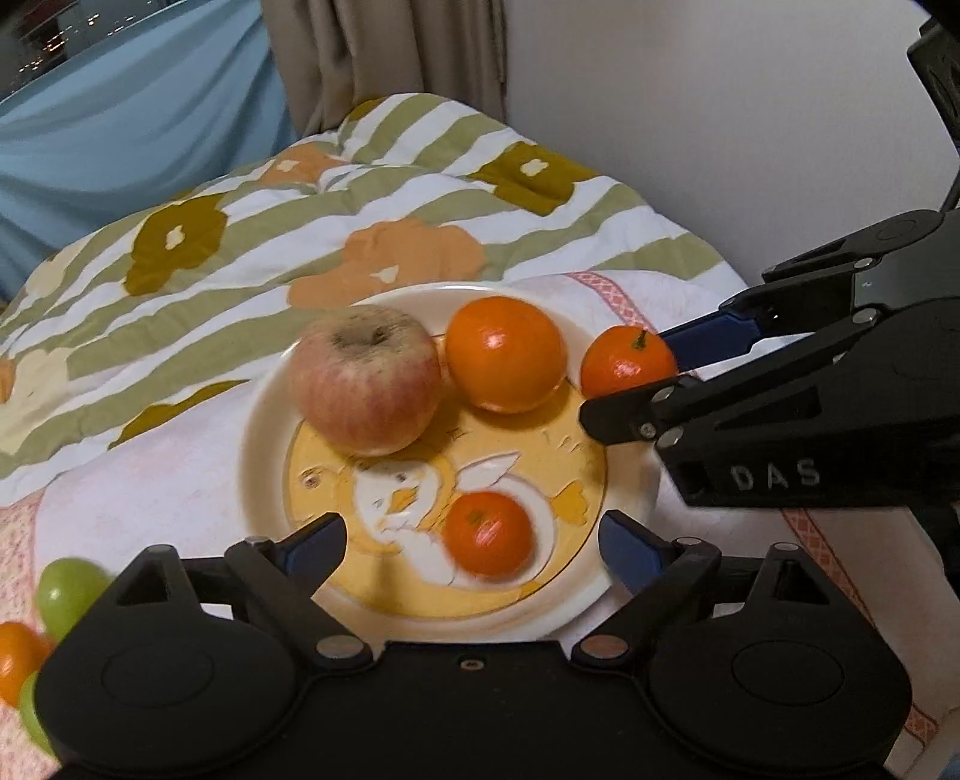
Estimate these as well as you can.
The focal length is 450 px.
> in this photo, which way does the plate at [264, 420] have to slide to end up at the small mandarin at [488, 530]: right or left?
right
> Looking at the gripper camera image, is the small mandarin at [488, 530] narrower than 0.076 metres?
yes
